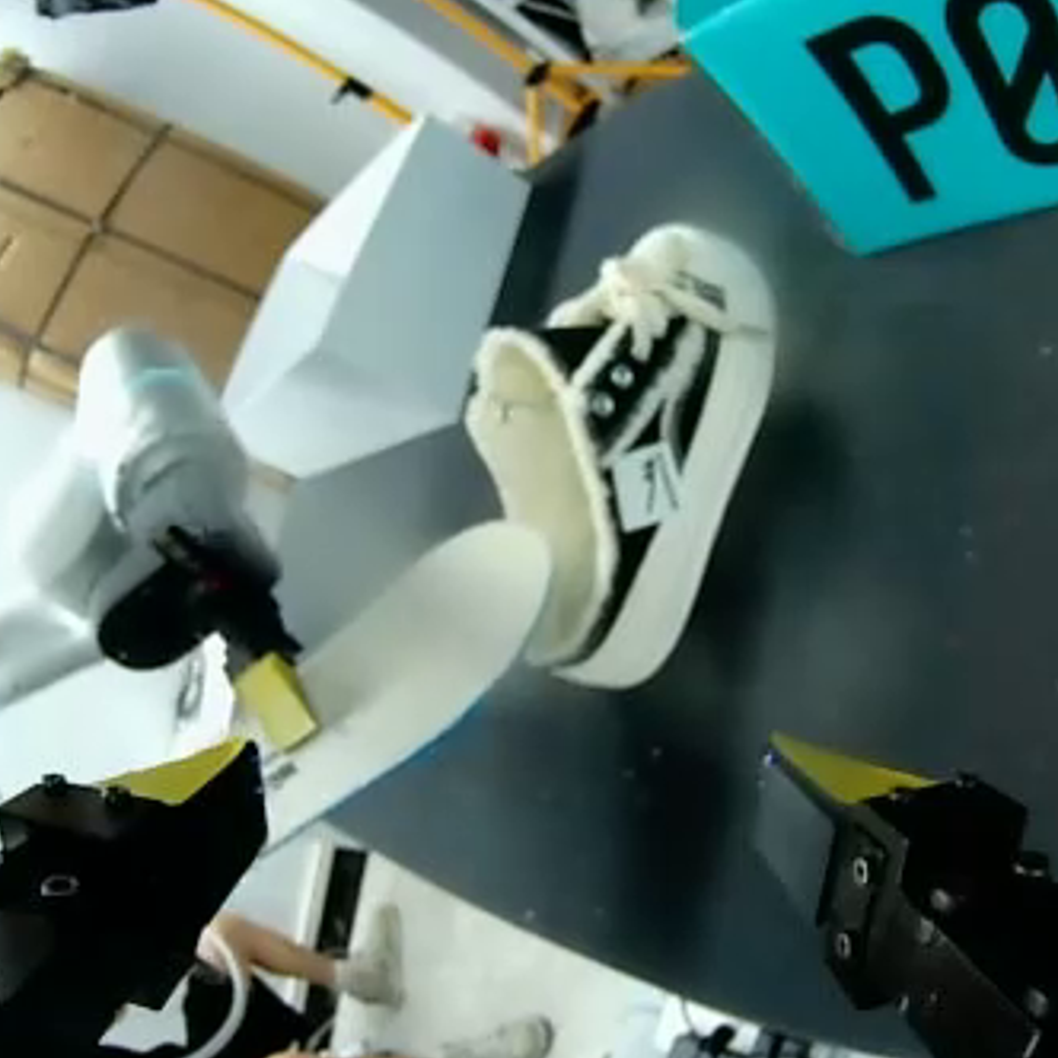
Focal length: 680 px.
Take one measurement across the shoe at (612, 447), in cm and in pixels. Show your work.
Real size ≈ 13.5 cm
Edge pixels: (473, 396), (730, 490)
Size in pixels = √((730 − 473)² + (490 − 396)²) = 274 px
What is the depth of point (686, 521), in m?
0.308
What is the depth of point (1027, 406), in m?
0.212
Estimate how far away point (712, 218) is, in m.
0.412
